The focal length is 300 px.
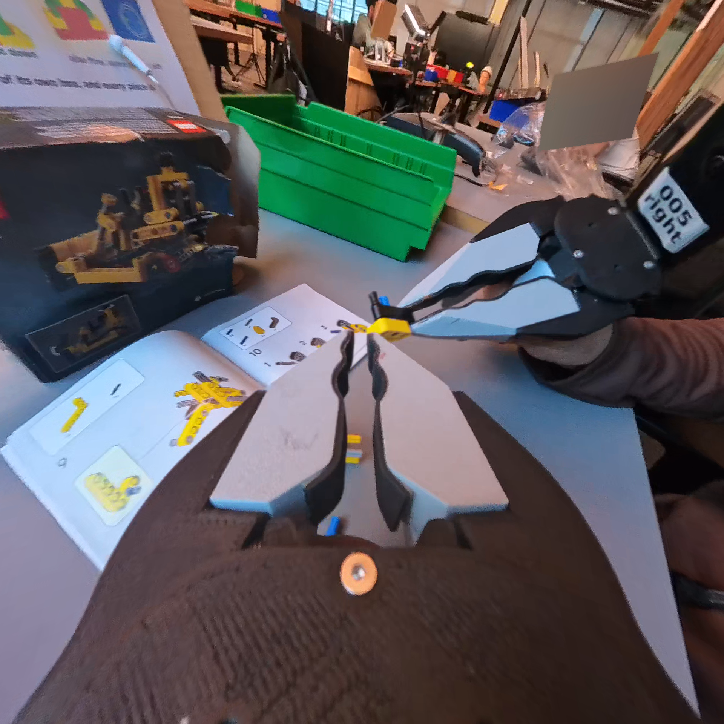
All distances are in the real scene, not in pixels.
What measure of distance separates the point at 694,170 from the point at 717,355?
190 millimetres

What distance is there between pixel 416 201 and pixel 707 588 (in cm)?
38.1

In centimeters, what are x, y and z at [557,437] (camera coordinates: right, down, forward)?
(15.8, 6.1, 24.6)

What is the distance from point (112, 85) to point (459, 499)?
0.344 metres

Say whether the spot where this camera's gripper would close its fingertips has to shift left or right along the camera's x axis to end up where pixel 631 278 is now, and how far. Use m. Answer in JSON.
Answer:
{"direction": "right", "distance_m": 0.159}

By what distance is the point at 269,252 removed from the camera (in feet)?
1.118

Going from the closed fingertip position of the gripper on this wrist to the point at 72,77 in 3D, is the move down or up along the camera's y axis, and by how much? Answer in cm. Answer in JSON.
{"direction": "up", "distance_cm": 17.4}

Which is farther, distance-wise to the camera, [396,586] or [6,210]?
[6,210]

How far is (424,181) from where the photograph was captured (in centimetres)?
31.8

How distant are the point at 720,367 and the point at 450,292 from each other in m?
0.251

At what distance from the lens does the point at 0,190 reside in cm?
12.5

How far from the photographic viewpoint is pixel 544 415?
0.260 m

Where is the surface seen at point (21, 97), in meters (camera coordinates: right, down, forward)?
(-0.203, -0.158, 0.182)

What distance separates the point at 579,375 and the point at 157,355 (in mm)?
324

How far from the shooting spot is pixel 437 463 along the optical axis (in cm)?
7.3

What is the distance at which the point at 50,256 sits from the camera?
151 mm

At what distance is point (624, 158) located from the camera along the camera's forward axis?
2.091 metres

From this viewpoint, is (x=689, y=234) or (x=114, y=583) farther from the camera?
(x=689, y=234)

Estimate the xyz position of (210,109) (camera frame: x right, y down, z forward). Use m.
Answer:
(-0.144, -0.240, 0.289)

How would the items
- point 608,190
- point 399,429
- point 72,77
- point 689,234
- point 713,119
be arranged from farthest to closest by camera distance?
point 608,190
point 72,77
point 689,234
point 713,119
point 399,429

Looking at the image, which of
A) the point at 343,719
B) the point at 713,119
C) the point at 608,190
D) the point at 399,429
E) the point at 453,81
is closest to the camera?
the point at 343,719

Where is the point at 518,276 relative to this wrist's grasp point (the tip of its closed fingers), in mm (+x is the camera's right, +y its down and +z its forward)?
(103, -41, 46)

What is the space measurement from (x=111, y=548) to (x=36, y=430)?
0.077m

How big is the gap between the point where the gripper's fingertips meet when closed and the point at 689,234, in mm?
182

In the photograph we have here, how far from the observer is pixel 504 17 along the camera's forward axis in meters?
4.429

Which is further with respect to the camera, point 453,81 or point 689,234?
point 453,81

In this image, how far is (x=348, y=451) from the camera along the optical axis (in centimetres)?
18.4
